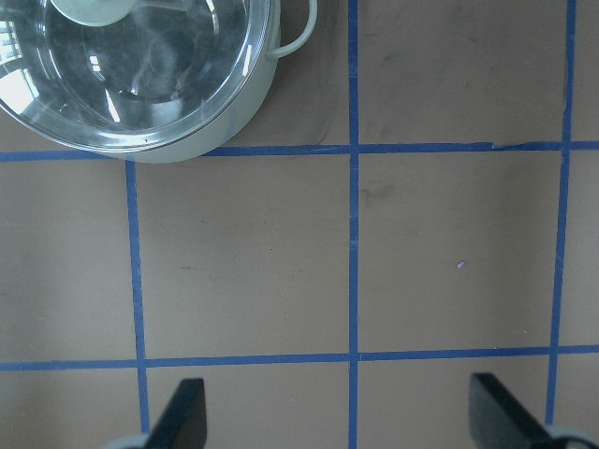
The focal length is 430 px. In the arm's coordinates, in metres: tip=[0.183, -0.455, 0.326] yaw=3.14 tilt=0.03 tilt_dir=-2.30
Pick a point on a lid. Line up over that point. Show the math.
Lid: pixel (194, 44)
Where the gripper would land: (307, 256)
Gap right in the image: about -0.105 m
Gap up in the image: about 0.214 m
Image right, in the arm's axes = (cos(yaw), sin(yaw)) = (cos(3.14), sin(3.14)) = (-1.000, 0.002)
Image up, in the arm's axes = (-sin(yaw), cos(yaw)) = (-0.002, -1.000)
Move = gap right * image right + gap up * image up = -0.105 * (-1.000, 0.002) + 0.214 * (-0.002, -1.000) = (0.105, -0.214) m
Target = tip + move = (0.183, -0.455) + (0.105, -0.214) = (0.288, -0.669) m
Length of the move = sqrt(0.105^2 + (-0.214)^2) = 0.238 m
Lined up before moving (within 0.02 m)? 0.238 >= 0.02, so no
